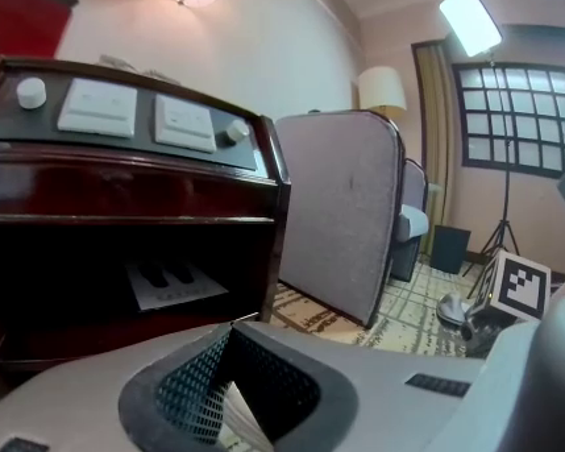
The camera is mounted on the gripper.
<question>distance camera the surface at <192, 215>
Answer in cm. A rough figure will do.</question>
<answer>About 24 centimetres.</answer>
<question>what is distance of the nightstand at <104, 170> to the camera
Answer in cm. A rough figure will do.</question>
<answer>About 15 centimetres.</answer>
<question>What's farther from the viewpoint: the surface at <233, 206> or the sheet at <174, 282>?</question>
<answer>The sheet at <174, 282>.</answer>
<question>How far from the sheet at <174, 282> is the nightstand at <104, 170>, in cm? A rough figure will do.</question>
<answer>About 33 centimetres.</answer>
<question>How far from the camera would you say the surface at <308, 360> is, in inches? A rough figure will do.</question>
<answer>About 3 inches.</answer>
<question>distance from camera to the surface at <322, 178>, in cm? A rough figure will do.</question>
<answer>About 69 centimetres.</answer>
